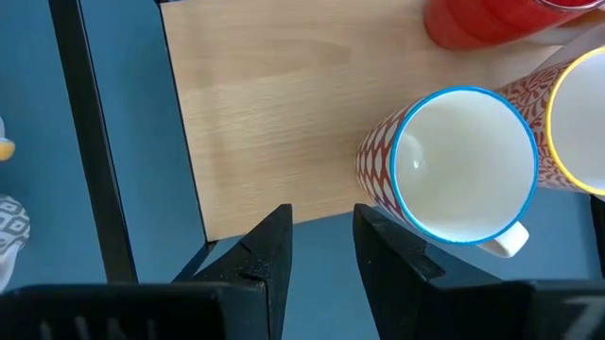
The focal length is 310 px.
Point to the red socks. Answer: No red socks visible.
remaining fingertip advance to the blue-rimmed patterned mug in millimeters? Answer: 85 millimetres.
